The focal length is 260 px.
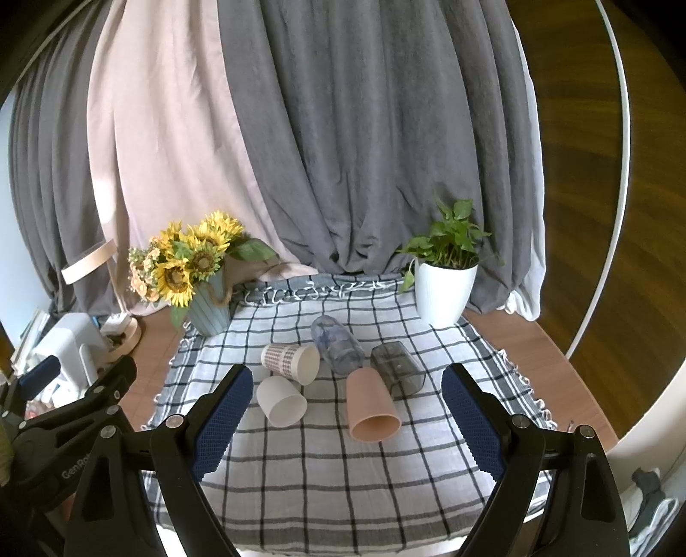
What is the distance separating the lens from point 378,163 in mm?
503

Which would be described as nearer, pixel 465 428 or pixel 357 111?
pixel 465 428

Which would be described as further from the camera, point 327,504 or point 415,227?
point 415,227

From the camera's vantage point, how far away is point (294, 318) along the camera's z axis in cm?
63.6

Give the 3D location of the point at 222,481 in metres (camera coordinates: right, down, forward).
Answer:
(-0.187, 0.281, 0.291)

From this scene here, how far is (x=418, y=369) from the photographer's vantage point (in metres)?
0.44

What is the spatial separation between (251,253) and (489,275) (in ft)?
1.89

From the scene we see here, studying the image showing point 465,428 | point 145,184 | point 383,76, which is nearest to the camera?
point 465,428

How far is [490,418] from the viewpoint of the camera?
71 mm

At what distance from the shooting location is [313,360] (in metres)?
0.47

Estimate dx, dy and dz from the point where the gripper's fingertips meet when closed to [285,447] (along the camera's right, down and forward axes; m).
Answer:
(-0.096, 0.201, 0.223)

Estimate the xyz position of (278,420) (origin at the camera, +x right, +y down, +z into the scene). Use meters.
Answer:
(-0.107, 0.197, 0.370)

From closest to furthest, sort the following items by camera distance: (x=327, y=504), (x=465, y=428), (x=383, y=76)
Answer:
(x=465, y=428), (x=327, y=504), (x=383, y=76)

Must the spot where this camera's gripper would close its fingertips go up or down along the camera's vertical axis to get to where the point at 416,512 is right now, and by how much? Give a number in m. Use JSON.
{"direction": "down", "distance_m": 0.252}

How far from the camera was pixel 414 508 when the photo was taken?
0.843ft

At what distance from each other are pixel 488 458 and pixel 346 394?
398 millimetres

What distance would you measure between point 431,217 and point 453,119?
260 mm

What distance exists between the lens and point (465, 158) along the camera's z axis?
475 millimetres

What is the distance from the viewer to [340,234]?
0.65m

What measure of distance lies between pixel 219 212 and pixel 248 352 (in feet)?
1.10

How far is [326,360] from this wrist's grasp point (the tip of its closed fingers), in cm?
35.3

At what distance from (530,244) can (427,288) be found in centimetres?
28.0

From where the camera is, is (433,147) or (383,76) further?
(433,147)

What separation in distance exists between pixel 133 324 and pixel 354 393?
66.9 cm

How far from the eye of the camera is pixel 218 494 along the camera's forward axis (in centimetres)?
27.1

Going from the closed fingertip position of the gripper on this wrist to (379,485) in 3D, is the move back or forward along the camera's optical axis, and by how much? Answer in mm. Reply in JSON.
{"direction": "forward", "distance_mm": 166}

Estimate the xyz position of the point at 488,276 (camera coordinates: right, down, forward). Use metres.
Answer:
(0.352, -0.044, 0.589)
